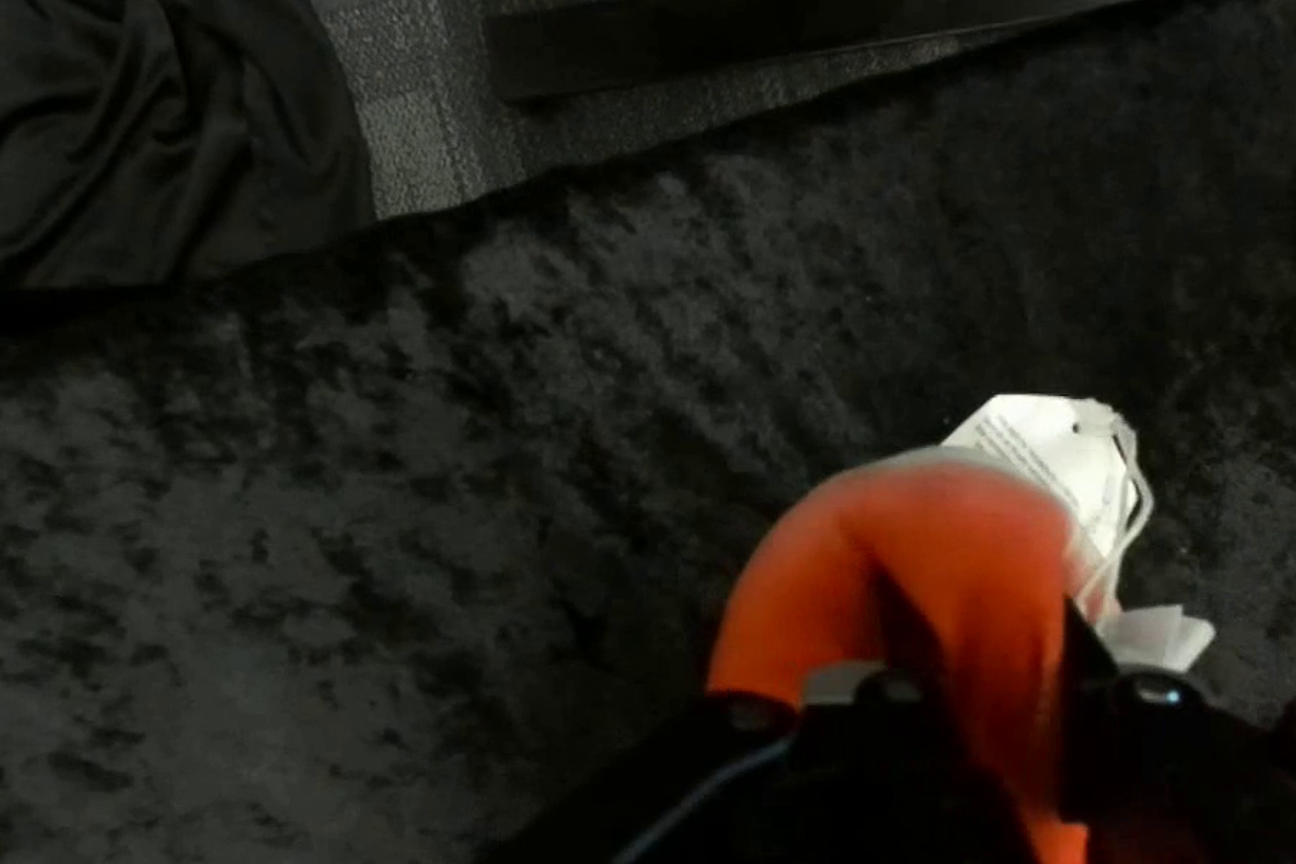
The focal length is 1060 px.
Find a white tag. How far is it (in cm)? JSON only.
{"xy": [1049, 444], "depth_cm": 20.1}
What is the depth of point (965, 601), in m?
0.150
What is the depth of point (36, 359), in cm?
18.3
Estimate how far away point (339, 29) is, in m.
0.955
